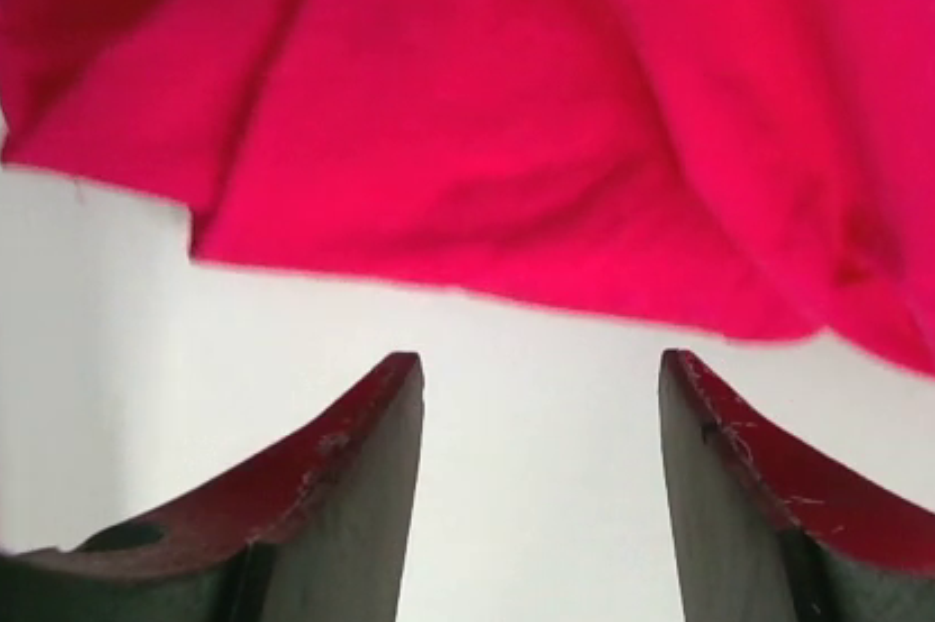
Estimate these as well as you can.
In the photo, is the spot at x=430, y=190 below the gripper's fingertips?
No.
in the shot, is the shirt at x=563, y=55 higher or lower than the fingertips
In the shot, the shirt at x=563, y=55 appears higher than the fingertips.
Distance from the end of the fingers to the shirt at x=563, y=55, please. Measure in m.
I estimate 0.086 m.
